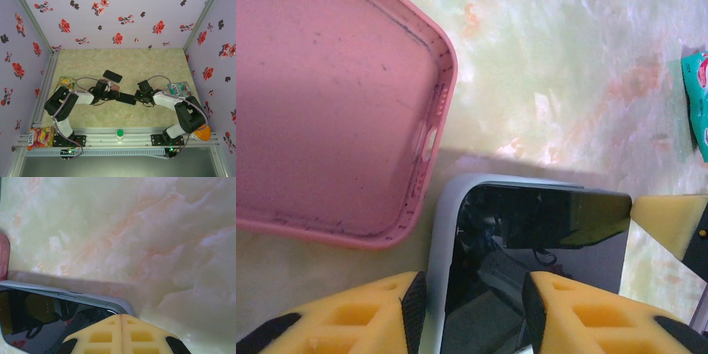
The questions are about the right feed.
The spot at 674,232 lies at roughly 16 centimeters from the camera.
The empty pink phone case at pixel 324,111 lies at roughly 8 centimeters from the camera.
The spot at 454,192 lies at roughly 10 centimeters from the camera.
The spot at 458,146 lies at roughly 11 centimeters from the camera.
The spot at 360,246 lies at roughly 8 centimeters from the camera.
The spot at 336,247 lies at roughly 8 centimeters from the camera.
